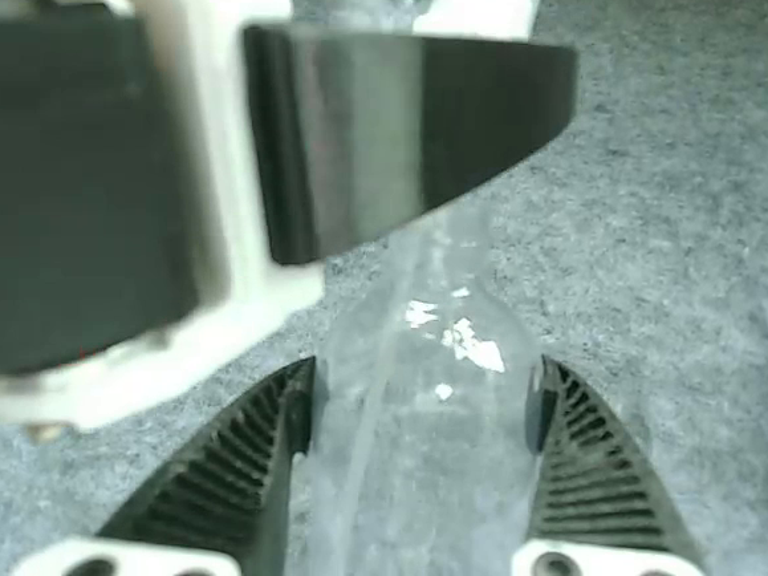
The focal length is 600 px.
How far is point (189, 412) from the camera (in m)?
0.19
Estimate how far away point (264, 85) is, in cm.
5.6
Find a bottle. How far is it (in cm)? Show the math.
Pixel: (425, 450)
Edge pixels: (316, 388), (540, 388)
Size in pixels = 540 − 316 = 224 px
Actual size ≈ 4.2 cm
Depth = focal length × actual size ÷ size in pixels = 600 × 4.2 ÷ 224 = 11.2 cm
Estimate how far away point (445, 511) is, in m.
0.11
